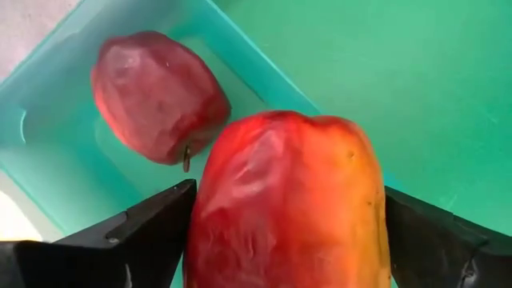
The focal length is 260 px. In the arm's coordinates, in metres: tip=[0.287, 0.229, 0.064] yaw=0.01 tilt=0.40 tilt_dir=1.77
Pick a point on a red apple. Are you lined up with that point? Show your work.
Red apple: pixel (289, 209)
Where the gripper would land: (282, 191)
Gap right in the picture ≈ 0.002 m
Gap up in the picture ≈ 0.000 m
Picture right, in the arm's axes = (cos(yaw), sin(yaw)) = (cos(0.01), sin(0.01)) = (1.000, 0.010)
Picture up, in the arm's axes = (-sin(yaw), cos(yaw)) = (-0.010, 1.000)
Move = gap right · picture right + gap up · picture up = 0.002 · (1.000, 0.010) + 0.000 · (-0.010, 1.000) = (0.002, 0.000) m
Goal = tip + move = (0.287, 0.229) + (0.002, 0.000) = (0.289, 0.229) m
Length of the move = √(0.002² + 0.000²) = 0.002 m
Lined up (within 0.02 m)? 0.002 < 0.02, so yes
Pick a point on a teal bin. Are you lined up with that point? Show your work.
Teal bin: pixel (48, 160)
Where the gripper would land: (282, 191)
Gap right in the picture ≈ -0.167 m
Gap up in the picture ≈ 0.014 m
Picture right, in the arm's axes = (cos(yaw), sin(yaw)) = (cos(0.01), sin(0.01)) = (1.000, 0.010)
Picture up, in the arm's axes = (-sin(yaw), cos(yaw)) = (-0.010, 1.000)
Move = gap right · picture right + gap up · picture up = -0.167 · (1.000, 0.010) + 0.014 · (-0.010, 1.000) = (-0.167, 0.012) m
Goal = tip + move = (0.287, 0.229) + (-0.167, 0.012) = (0.120, 0.241) m
Length of the move = √((-0.167)² + 0.012²) = 0.167 m
Lined up (within 0.02 m)? 0.167 ≥ 0.02, so no
